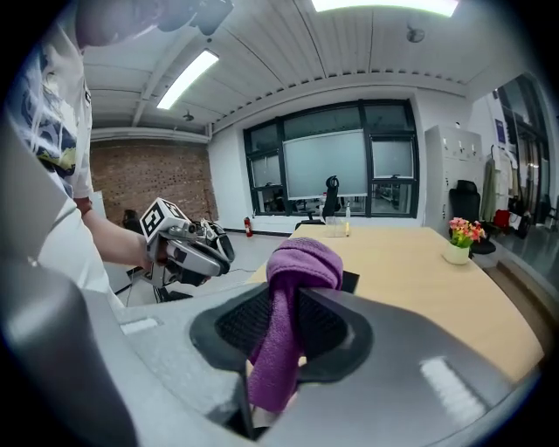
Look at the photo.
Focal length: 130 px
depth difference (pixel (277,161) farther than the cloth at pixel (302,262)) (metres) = 2.57
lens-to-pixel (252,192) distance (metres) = 3.06
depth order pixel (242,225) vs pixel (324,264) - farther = pixel (242,225)
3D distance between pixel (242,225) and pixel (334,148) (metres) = 2.58
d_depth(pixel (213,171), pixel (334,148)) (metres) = 0.85
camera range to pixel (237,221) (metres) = 3.15
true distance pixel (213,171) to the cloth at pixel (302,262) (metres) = 3.67
